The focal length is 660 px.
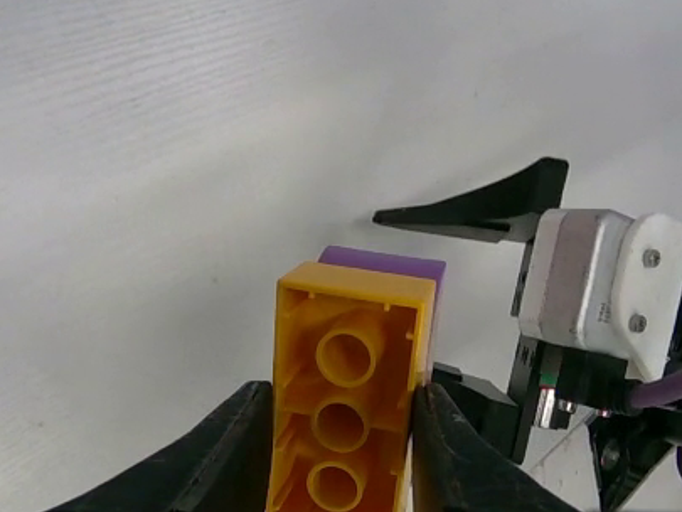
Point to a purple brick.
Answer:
(394, 266)

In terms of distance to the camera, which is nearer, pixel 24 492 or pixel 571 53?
pixel 24 492

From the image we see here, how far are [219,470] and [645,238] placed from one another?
0.468 ft

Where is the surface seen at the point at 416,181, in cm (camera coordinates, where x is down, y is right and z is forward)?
(-4.3, 4.5, 39.4)

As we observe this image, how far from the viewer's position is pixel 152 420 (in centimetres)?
31.0

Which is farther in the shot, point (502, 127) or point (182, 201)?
point (502, 127)

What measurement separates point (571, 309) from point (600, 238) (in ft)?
0.07

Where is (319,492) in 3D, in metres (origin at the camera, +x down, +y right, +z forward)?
(0.054, -0.005, 0.146)

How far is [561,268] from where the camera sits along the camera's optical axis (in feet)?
0.64

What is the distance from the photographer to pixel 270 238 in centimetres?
33.9

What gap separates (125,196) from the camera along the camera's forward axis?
0.29 meters

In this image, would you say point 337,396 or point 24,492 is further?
point 24,492

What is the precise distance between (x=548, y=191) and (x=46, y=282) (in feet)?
0.68

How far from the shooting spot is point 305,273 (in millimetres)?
144

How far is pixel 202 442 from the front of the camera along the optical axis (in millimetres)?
104

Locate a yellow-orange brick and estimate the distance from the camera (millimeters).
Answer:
[341, 416], 145 millimeters

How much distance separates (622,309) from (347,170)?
20.5 cm

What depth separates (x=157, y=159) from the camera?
0.30 m

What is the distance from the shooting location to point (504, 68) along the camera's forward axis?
0.43 m
